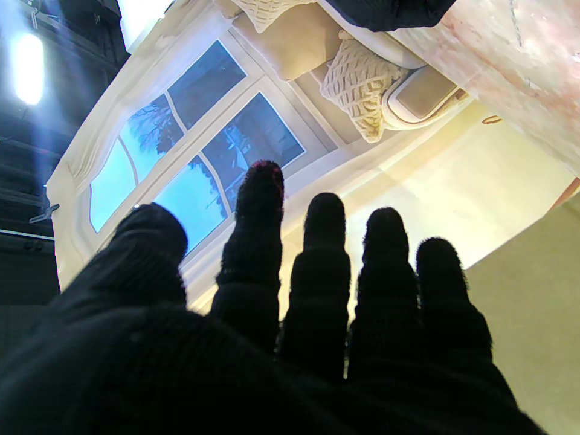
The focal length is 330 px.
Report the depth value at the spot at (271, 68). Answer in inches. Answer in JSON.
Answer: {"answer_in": 31.1}
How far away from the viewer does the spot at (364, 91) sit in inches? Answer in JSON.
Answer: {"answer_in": 27.9}
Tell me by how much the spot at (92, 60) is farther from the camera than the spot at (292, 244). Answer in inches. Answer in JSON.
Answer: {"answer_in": 115.2}
